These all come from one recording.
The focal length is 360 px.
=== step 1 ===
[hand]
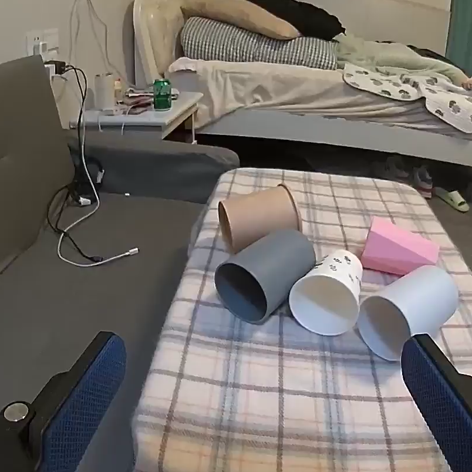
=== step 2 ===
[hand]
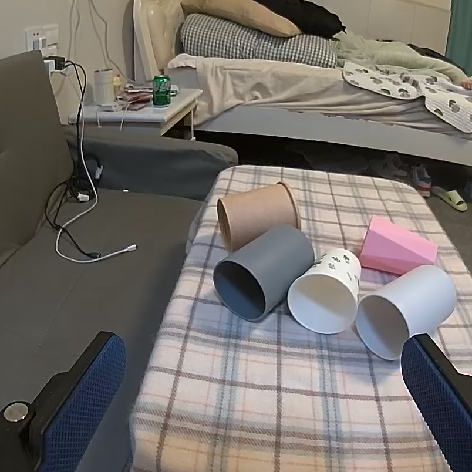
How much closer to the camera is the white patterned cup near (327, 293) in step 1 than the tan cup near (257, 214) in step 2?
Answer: 0.083 metres
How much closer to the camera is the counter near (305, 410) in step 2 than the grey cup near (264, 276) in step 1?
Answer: 0.060 metres
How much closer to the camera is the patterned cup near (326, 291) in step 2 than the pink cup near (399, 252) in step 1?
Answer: 0.079 metres
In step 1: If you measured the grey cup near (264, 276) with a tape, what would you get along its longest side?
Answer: approx. 0.117 metres
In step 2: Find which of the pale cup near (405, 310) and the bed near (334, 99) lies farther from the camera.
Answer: the bed
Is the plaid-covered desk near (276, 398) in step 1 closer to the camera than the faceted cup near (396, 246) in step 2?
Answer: yes
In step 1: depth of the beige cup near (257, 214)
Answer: approx. 0.433 metres
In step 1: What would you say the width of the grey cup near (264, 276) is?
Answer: approx. 0.064 metres
